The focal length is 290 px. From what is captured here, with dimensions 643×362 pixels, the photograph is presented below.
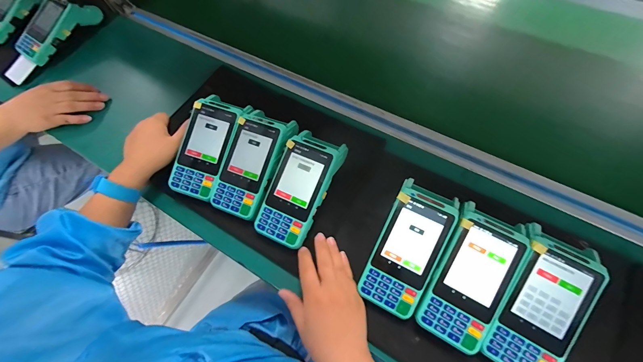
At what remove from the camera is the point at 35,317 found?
286 mm

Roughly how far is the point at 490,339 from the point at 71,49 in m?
0.929

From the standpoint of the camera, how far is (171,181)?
43.6cm

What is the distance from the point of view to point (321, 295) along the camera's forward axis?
345mm

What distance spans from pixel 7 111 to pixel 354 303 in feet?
2.290

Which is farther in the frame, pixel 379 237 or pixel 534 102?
pixel 534 102

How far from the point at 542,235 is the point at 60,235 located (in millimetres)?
594

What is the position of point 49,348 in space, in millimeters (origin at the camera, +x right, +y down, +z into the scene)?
(-251, 154, 264)

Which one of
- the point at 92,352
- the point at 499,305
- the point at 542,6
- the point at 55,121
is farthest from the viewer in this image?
the point at 542,6

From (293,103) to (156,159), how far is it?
9.62 inches

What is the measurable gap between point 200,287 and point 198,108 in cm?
87.2

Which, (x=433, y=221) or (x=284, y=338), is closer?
(x=433, y=221)

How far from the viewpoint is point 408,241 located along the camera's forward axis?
1.169ft

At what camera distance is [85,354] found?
0.265m

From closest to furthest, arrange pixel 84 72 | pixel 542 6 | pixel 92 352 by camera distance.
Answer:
pixel 92 352, pixel 84 72, pixel 542 6

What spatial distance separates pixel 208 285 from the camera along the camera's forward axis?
1.109m

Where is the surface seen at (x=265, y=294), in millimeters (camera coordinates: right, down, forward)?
(-103, 209, 530)

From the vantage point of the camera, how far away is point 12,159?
0.737 meters

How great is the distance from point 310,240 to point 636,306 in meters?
0.400

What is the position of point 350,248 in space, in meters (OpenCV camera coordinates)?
(0.040, 0.094, 0.400)

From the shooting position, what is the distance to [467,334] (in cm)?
32.4

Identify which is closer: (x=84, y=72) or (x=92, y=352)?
(x=92, y=352)

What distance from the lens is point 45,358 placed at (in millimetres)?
253
